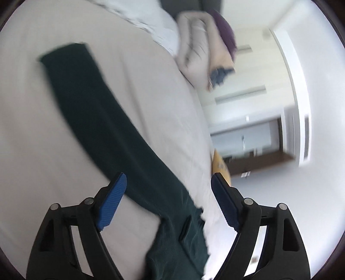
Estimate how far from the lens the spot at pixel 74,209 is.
6.3 cm.
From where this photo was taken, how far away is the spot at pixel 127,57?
34.0 cm.
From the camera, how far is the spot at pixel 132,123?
28.3 cm.
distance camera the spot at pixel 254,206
6.1 cm.
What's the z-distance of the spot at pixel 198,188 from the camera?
62.6 cm.
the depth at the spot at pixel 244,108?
211.6 cm.
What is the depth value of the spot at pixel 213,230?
70.6 cm.
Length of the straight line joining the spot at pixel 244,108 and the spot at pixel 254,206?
253.7 cm.
